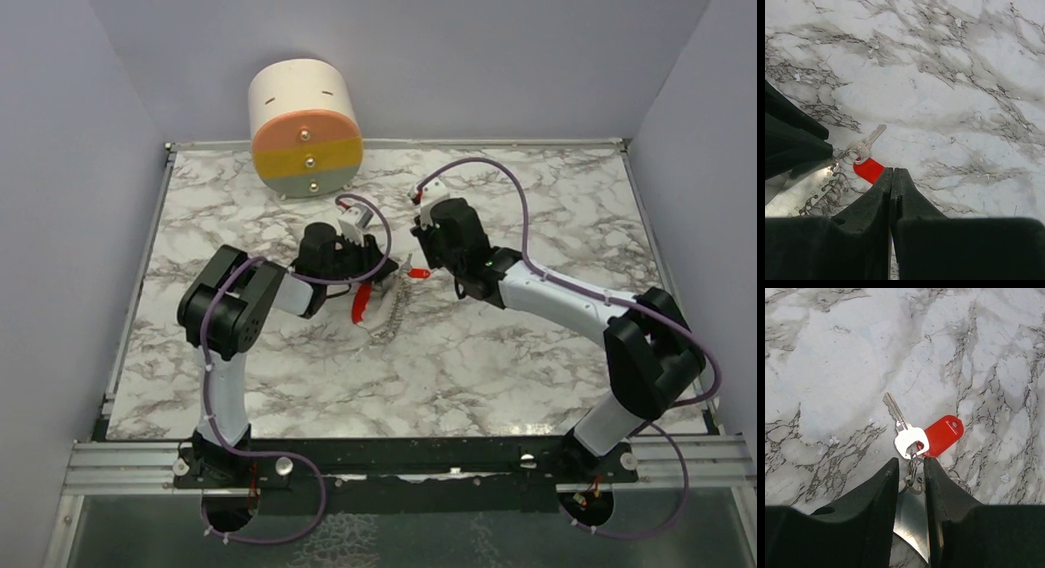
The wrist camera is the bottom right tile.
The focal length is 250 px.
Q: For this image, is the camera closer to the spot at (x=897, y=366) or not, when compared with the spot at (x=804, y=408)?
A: No
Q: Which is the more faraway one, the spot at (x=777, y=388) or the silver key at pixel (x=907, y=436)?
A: The silver key at pixel (x=907, y=436)
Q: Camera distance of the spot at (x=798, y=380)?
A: ~17.0 centimetres
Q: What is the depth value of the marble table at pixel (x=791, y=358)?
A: ~17.3 centimetres
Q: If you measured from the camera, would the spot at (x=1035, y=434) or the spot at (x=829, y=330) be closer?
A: The spot at (x=829, y=330)
